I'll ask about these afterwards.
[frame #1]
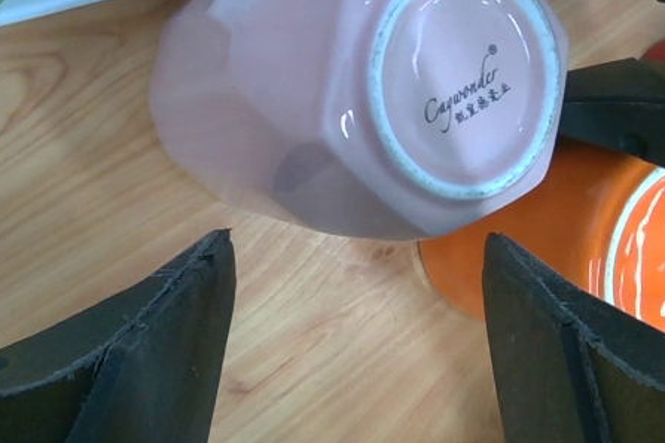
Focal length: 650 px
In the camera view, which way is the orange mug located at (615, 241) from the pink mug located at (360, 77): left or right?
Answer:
right
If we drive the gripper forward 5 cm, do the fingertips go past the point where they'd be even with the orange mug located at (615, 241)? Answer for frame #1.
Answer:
yes
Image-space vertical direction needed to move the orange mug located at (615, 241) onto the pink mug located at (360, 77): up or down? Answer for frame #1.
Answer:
up
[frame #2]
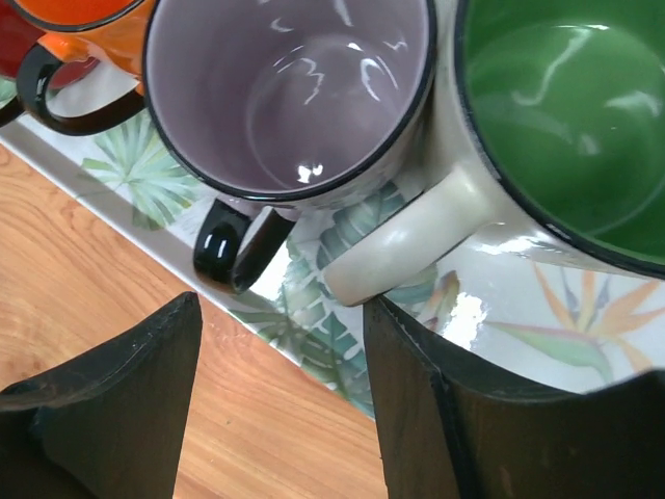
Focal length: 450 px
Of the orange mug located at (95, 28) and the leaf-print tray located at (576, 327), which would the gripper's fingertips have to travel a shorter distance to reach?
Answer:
orange mug
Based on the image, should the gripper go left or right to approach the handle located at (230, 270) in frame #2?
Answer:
left
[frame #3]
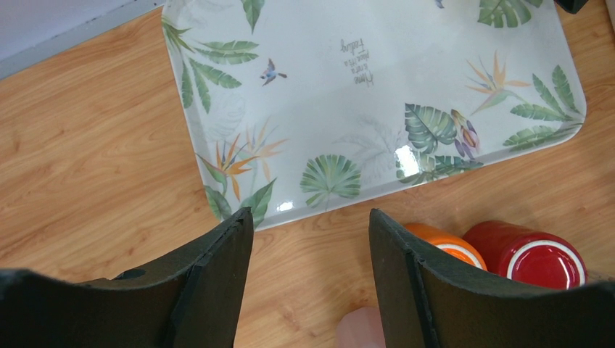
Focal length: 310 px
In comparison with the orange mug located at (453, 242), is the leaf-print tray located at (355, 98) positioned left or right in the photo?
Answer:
left
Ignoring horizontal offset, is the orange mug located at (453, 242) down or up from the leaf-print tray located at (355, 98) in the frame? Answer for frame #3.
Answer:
down
